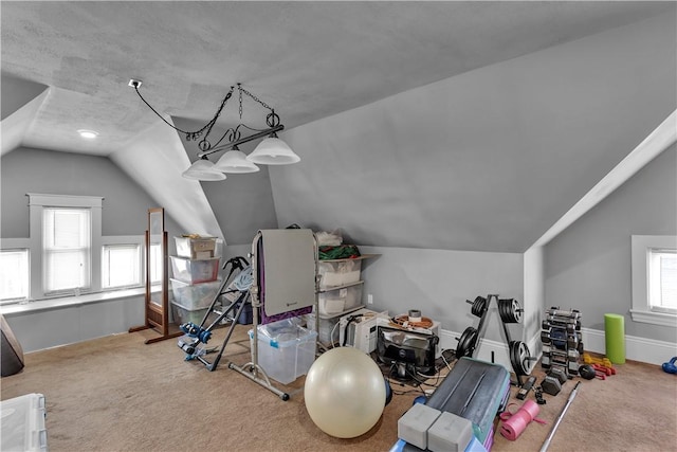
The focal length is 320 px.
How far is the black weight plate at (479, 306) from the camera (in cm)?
336.3
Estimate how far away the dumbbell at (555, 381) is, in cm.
302.1
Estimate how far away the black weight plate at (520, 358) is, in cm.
307.6
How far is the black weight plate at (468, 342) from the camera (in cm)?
319.7
